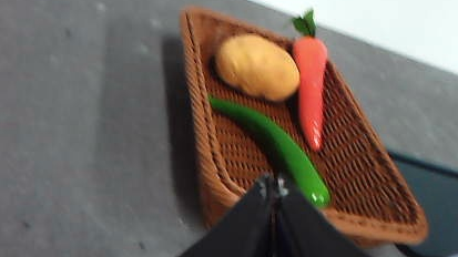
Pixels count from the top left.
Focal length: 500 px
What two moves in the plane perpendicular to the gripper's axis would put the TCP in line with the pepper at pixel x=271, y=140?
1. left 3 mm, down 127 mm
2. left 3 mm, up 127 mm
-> 1. left 3 mm, down 127 mm
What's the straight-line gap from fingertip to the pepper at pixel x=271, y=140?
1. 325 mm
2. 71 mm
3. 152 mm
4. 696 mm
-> 1. 325 mm
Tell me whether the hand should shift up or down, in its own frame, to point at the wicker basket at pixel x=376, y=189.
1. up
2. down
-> 2. down
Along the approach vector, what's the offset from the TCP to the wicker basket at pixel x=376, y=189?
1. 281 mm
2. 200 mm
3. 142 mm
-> 1. 281 mm
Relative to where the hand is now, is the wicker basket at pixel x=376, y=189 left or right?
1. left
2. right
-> 2. right
